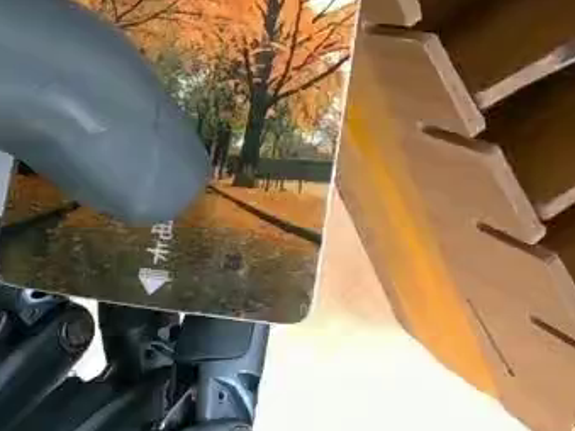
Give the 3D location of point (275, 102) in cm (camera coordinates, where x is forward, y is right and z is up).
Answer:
(12.2, -0.2, 1.8)

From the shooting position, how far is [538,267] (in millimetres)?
164

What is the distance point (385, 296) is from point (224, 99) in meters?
0.167

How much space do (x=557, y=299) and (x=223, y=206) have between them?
0.270ft

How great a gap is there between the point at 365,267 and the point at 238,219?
154 mm

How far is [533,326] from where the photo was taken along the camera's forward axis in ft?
0.595

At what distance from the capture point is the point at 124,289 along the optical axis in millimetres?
118

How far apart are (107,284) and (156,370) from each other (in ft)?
0.068

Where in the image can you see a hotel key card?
(202, 95)

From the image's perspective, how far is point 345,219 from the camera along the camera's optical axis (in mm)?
260

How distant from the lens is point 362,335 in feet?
0.904

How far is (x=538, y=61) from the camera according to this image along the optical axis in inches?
6.38

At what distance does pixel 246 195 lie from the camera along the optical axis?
0.120 meters

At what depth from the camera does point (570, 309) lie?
0.528 feet

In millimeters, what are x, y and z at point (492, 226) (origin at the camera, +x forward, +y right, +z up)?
(173, 45, -3)
